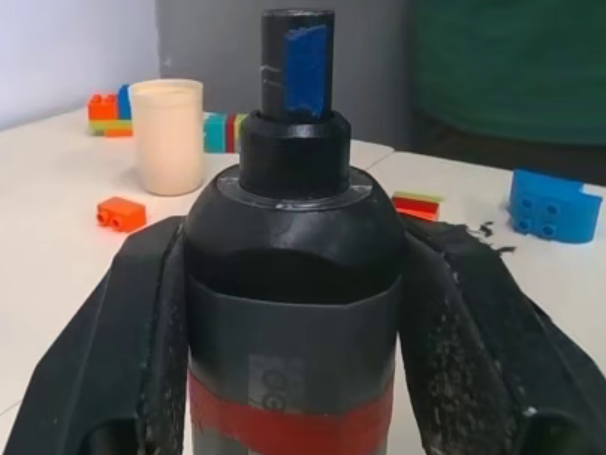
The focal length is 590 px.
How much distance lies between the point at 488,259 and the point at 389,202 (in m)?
0.016

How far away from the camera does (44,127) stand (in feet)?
2.237

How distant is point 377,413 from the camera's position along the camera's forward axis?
0.306ft

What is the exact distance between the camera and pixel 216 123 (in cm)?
60.6

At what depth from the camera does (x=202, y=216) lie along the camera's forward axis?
8.4 cm

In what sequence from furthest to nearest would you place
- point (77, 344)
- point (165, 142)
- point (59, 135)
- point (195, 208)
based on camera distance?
point (59, 135), point (165, 142), point (195, 208), point (77, 344)

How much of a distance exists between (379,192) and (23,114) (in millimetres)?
749

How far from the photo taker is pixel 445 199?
0.513m

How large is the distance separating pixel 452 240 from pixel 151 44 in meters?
0.911

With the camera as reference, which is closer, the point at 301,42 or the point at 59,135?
the point at 301,42

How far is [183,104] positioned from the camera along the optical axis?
467 mm

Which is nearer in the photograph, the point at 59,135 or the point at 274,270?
the point at 274,270

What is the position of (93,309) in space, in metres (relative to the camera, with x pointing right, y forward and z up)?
(-0.026, 0.070, -0.010)

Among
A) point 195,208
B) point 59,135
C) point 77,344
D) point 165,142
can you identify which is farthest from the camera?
point 59,135

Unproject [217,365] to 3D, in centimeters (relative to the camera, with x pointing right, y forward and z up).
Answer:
(-1.3, 8.7, -2.0)

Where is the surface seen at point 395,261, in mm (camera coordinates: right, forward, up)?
(13, 84, -5)

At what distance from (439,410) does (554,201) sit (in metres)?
0.389

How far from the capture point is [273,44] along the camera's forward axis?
77 mm

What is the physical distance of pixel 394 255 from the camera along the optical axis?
0.083 meters

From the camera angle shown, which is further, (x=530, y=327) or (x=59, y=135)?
(x=59, y=135)

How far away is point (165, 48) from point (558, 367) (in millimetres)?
935

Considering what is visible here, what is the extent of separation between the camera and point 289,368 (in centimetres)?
8.3
